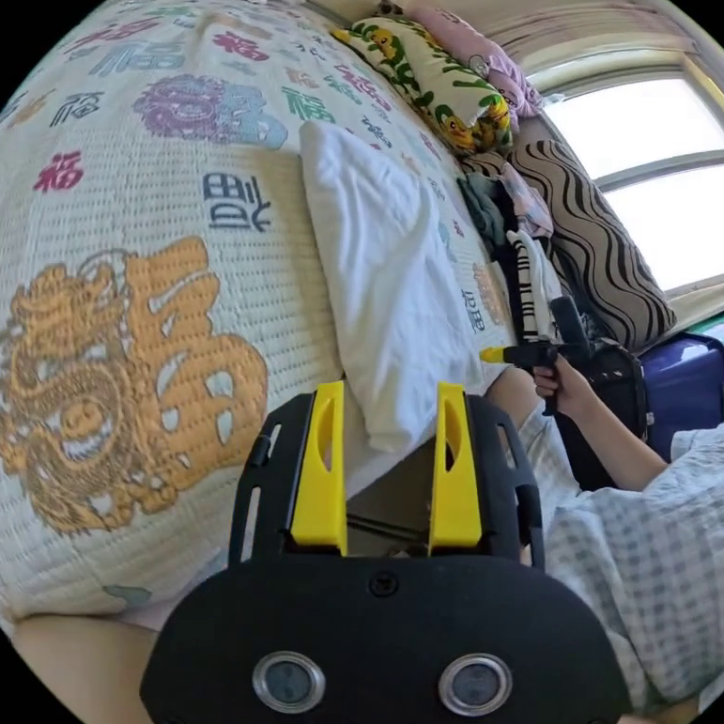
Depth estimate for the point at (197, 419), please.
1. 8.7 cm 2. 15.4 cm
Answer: 2
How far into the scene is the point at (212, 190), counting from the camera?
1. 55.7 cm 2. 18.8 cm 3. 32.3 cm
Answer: 2
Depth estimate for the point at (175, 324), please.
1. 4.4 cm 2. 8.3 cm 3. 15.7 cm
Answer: 3
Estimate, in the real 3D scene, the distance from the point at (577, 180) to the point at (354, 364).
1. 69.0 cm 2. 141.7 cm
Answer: 2
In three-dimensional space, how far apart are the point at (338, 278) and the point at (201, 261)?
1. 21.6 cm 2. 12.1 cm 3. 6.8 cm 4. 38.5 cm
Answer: 2
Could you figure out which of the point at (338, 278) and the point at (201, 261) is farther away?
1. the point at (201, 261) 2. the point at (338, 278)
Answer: 2
